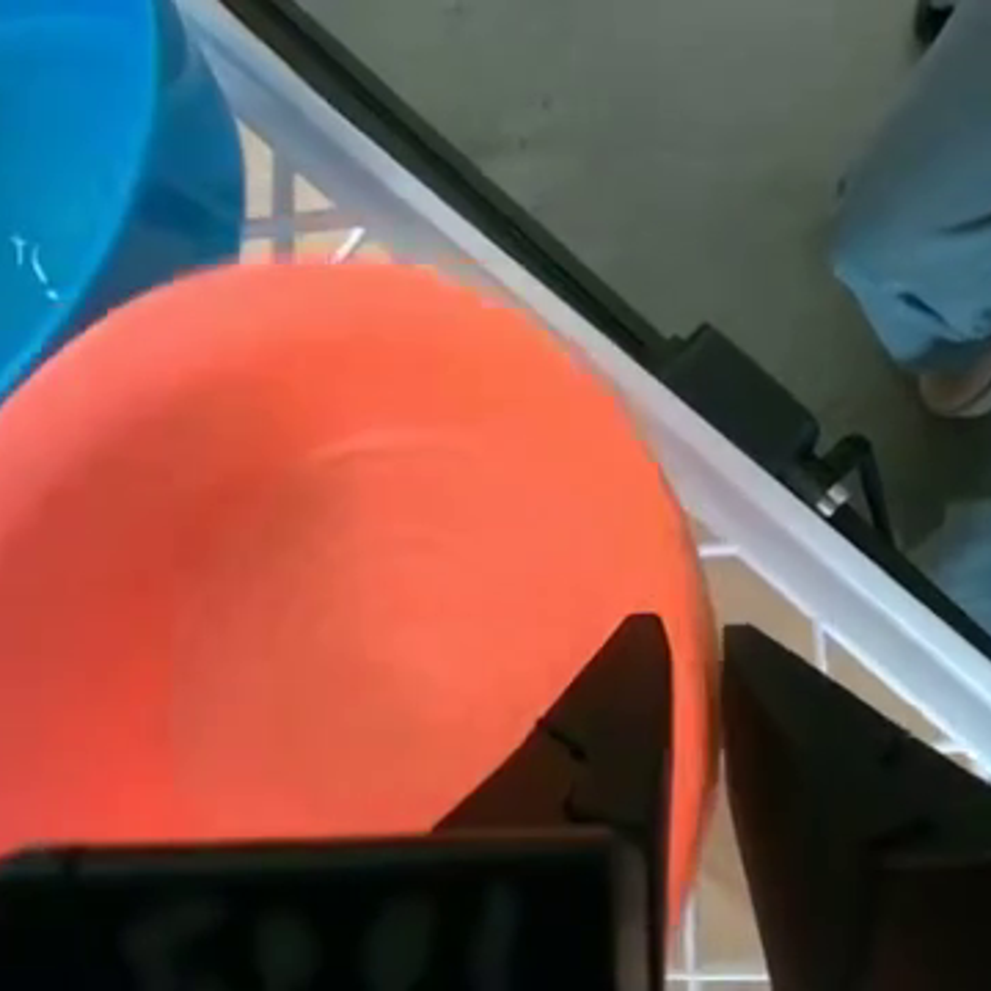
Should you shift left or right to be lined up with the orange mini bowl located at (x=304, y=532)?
Left
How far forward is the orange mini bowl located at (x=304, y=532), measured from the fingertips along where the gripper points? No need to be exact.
0.04 metres
